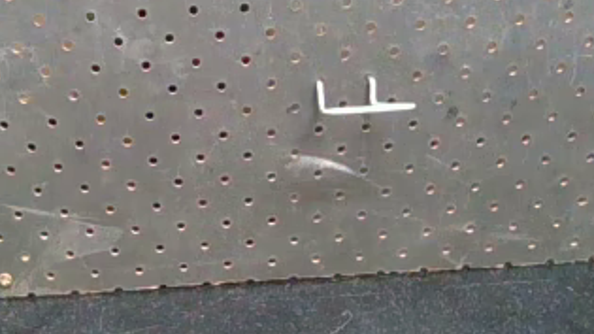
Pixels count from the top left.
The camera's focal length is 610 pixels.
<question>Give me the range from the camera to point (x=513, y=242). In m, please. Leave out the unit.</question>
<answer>0.387</answer>
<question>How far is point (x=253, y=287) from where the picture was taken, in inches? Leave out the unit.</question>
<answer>14.1</answer>
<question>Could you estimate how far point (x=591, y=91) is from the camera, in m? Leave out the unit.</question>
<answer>0.365</answer>
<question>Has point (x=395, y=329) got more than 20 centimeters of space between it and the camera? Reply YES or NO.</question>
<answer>YES</answer>
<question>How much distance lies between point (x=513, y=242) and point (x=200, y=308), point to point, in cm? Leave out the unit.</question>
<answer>18.9</answer>
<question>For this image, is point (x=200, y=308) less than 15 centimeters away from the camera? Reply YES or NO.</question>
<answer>NO</answer>
